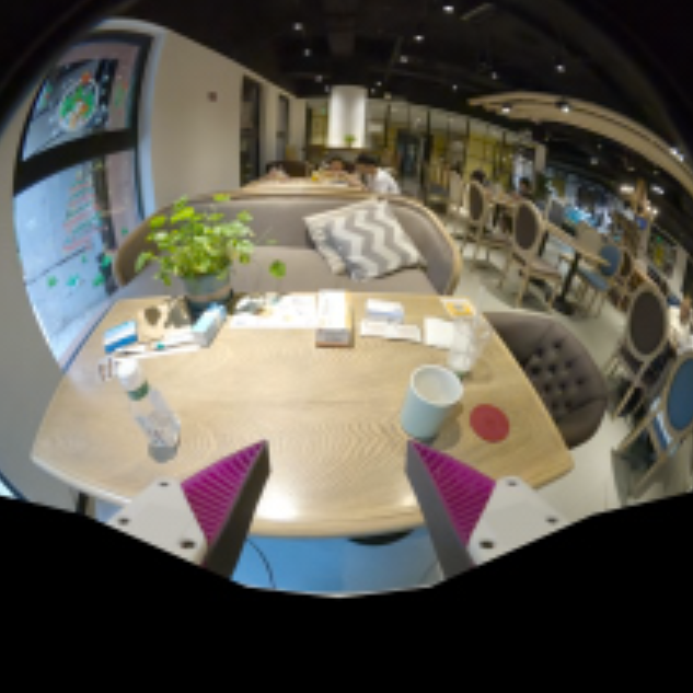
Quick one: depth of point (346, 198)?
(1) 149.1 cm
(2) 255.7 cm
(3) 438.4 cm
1
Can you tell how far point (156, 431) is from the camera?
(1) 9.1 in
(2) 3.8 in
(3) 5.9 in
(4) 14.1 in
4
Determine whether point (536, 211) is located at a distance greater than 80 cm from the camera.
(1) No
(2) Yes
2
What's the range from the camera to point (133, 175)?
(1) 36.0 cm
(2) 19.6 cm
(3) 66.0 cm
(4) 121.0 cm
4
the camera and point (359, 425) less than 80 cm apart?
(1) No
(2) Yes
2
